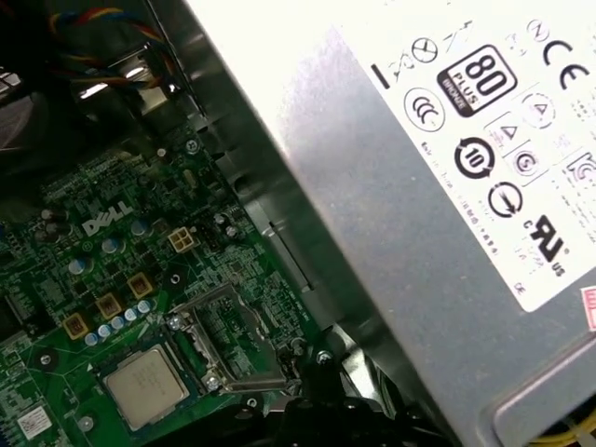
Q: Of the silver power supply near (446, 185) and the cpu near (145, 386), which lies nearer to the camera?
A: the silver power supply
Q: Could you estimate how far the surface at (195, 15) is from the camera? Report lengths in mm.
A: about 59 millimeters
Q: closest to cam between the surface at (74, 155) and the surface at (91, 287)?
A: the surface at (74, 155)
Q: I'm wondering how far the surface at (278, 382) is from the surface at (173, 374). Report lengths in mm.
A: about 53 millimeters
Q: Say which is nearer to the lens: the surface at (173, 374) or the surface at (562, 79).
A: the surface at (562, 79)
